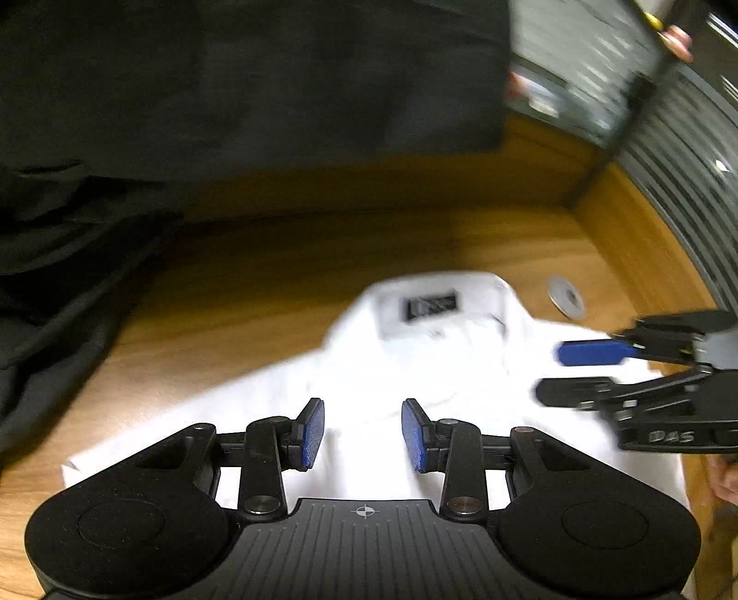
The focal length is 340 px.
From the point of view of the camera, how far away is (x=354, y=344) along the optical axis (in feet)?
0.739

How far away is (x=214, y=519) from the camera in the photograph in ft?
0.177

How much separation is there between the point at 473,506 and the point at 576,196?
54.6cm

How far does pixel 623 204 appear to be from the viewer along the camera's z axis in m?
0.380

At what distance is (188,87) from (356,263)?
21.0 cm

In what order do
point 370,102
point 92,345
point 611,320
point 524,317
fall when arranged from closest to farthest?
point 370,102 → point 92,345 → point 524,317 → point 611,320

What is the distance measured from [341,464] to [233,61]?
0.195 meters

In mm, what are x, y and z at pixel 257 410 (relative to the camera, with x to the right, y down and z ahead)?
(-65, 53, 198)

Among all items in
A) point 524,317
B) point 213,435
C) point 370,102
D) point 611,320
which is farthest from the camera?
point 611,320

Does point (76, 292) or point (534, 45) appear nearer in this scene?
point (76, 292)

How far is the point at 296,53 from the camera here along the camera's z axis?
100 millimetres

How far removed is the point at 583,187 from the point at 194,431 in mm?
565

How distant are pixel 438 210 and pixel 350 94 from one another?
256mm

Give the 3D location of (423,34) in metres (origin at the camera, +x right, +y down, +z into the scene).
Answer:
(0.025, -0.122, 0.109)

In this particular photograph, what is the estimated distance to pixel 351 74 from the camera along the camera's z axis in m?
0.115

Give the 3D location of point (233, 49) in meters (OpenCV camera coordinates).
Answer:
(-0.046, -0.094, 0.087)

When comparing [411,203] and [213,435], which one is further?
[411,203]

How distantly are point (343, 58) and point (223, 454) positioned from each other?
14.7cm

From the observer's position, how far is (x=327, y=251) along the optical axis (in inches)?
11.26

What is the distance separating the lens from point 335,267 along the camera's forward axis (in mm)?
281

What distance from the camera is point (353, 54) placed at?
0.357 ft

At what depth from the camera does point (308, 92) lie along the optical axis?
0.378ft
